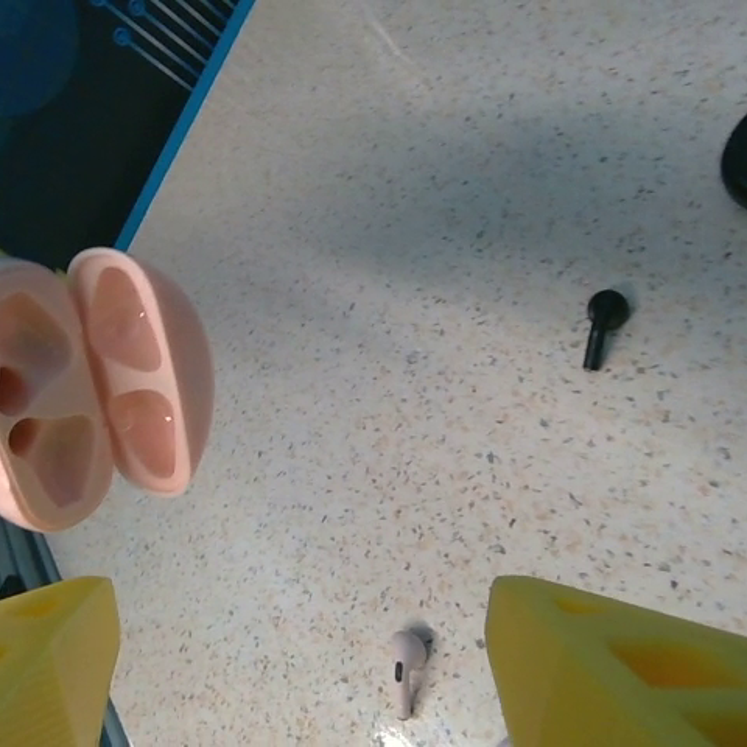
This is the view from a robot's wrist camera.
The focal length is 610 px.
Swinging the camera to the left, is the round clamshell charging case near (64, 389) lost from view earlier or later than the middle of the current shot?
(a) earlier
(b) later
(b) later
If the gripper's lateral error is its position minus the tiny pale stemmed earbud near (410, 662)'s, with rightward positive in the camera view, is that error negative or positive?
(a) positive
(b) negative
(b) negative
